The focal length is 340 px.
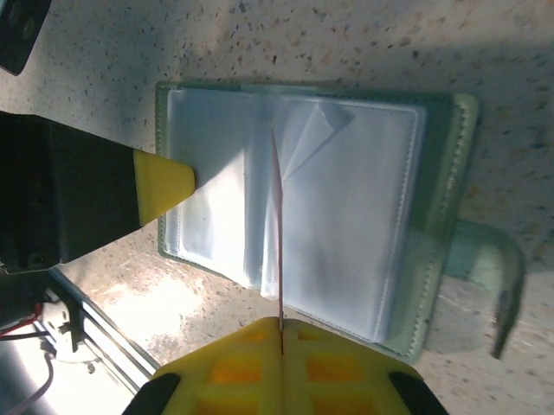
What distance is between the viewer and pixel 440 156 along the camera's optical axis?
0.114 m

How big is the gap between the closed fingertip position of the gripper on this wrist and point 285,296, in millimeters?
71

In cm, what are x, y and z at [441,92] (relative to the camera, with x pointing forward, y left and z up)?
(11.3, -5.5, 4.0)

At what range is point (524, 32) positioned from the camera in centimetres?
9.7

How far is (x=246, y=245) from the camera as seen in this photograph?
171mm

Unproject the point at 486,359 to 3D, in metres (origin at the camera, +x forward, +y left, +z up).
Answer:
(0.123, -0.077, -0.054)

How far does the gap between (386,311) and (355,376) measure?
2.88 inches

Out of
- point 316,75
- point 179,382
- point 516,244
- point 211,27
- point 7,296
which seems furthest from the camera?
point 7,296

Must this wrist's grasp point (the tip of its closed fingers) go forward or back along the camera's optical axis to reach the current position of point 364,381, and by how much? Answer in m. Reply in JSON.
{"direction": "back", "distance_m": 0.032}

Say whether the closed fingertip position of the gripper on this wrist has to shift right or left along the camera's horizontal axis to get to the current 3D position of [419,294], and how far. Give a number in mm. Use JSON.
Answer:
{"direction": "right", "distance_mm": 52}

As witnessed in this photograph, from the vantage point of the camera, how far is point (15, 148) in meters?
0.128

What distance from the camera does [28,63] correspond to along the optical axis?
0.289m

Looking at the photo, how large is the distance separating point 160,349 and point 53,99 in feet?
0.729

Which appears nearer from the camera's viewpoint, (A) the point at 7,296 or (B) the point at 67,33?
(B) the point at 67,33

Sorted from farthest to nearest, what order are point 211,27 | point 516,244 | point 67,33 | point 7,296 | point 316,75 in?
point 7,296 → point 67,33 → point 211,27 → point 316,75 → point 516,244

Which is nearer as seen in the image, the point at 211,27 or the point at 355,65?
the point at 355,65

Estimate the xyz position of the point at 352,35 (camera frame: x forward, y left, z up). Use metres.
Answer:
(0.126, -0.028, 0.066)

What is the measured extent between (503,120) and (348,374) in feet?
0.297

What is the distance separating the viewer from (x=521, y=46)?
9.8 centimetres

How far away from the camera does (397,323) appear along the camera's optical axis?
133 millimetres

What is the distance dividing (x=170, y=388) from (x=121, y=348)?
0.956 ft

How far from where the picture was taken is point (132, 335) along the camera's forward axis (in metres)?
0.285

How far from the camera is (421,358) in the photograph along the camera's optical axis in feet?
0.452

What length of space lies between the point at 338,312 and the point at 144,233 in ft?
0.507

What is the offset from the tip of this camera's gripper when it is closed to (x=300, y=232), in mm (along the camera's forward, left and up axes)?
(57, -9, 25)
